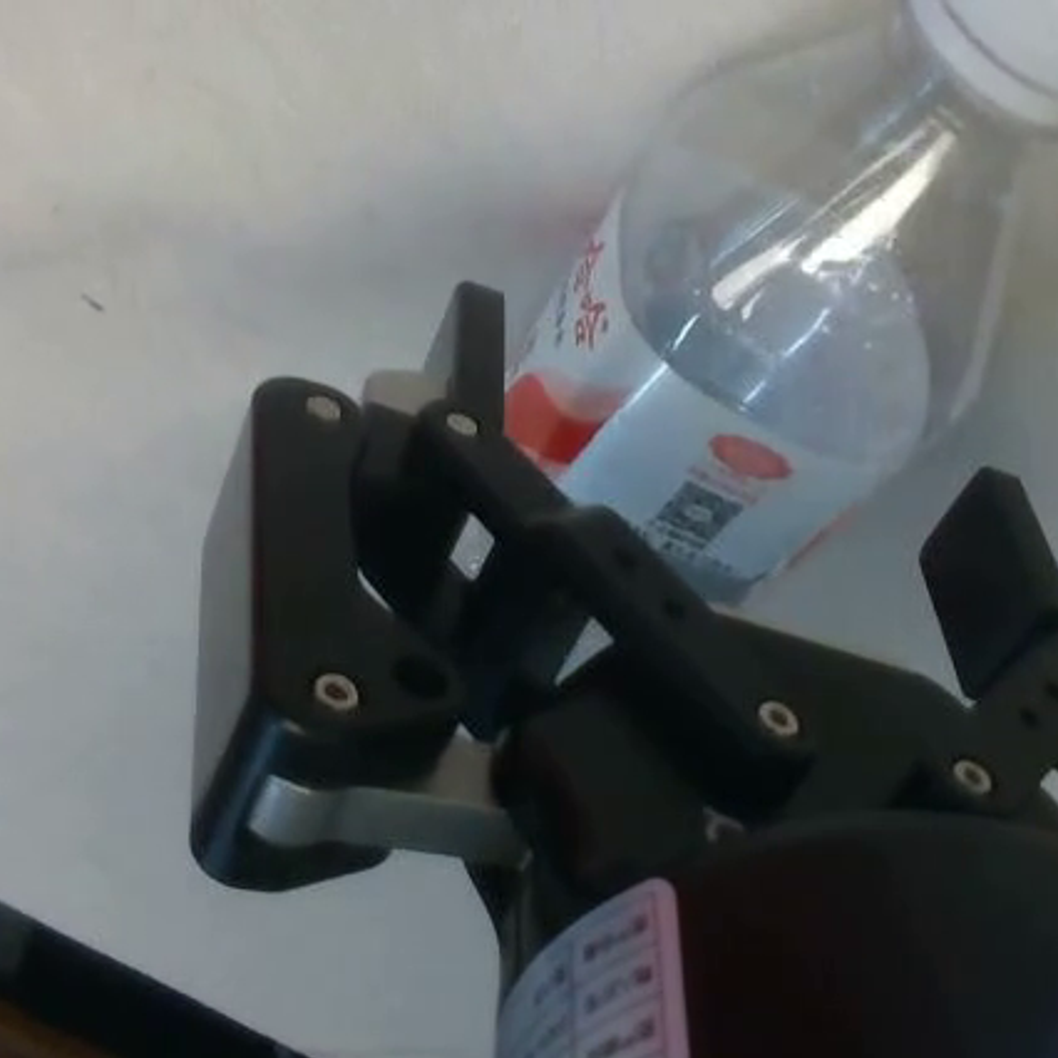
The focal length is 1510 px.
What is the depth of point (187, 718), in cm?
45.1
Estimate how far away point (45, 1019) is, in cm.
79.8
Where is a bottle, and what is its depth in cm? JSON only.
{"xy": [793, 348], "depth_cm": 22.9}
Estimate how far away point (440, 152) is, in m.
0.279
